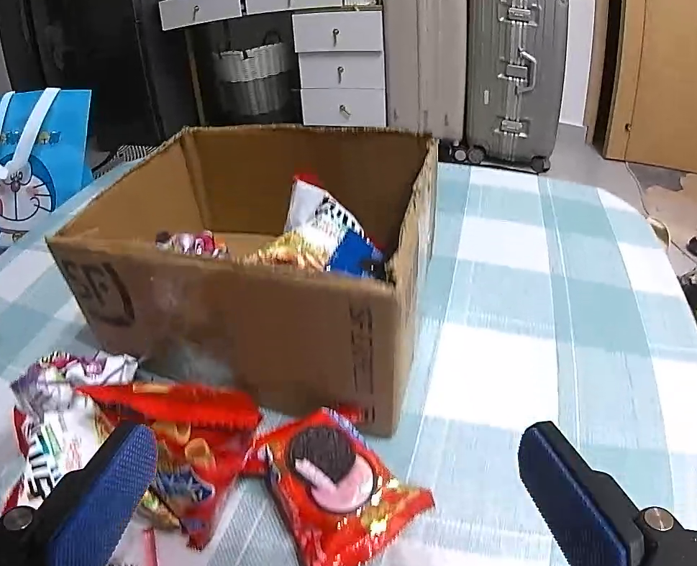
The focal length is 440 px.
(1) Which object, the point at (241, 144) or the point at (209, 450), has more distance to the camera? Return JSON.
Solution: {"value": "point at (241, 144)"}
(2) I want to know how far the point at (646, 96) is from the camera. I need it in millimeters. Return JSON.
Solution: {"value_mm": 1673}
(3) Checking: how far is the point at (332, 7) from my camera right now (millimeters)? Return JSON.
Solution: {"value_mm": 1625}
(4) Order the point at (666, 159) and the point at (47, 342) by distance to the camera: which is closest? Return JSON.
Solution: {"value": "point at (47, 342)"}
(5) For this image, determine the depth of the point at (377, 471). I need it in millimeters. Return JSON.
Solution: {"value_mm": 199}
